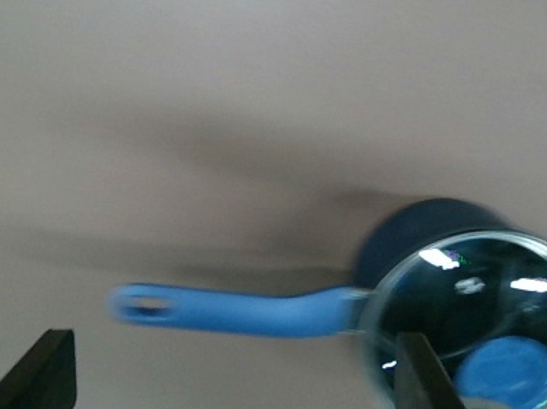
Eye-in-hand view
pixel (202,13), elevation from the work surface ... 0.0 centimetres
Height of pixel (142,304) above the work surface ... 8.9 centimetres
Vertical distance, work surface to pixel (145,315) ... 9.5 centimetres
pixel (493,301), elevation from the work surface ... 8.7 centimetres
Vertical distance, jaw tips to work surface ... 28.4 centimetres
